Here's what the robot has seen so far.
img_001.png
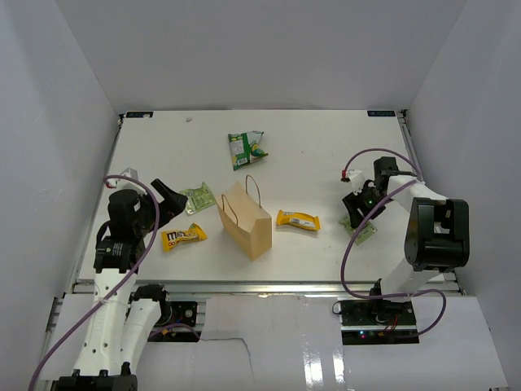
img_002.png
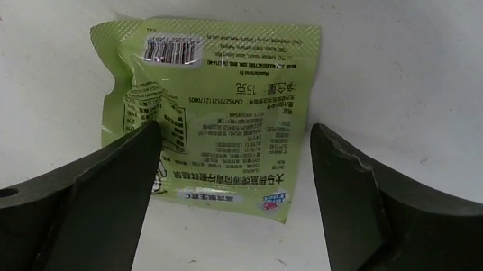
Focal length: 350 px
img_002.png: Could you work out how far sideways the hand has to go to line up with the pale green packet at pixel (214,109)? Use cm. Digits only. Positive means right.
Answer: -0.8
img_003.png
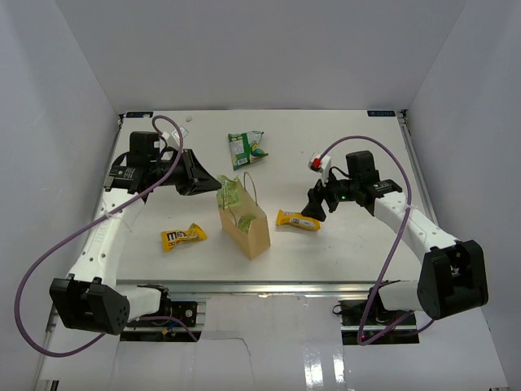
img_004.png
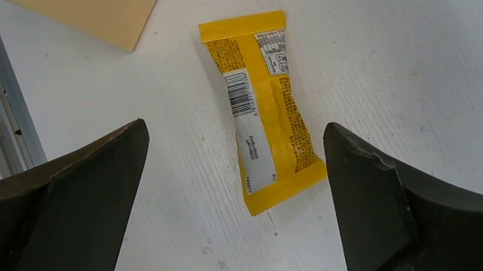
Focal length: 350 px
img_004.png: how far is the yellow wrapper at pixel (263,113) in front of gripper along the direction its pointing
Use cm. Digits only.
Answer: 5.8
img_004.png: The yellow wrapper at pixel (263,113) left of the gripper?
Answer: No
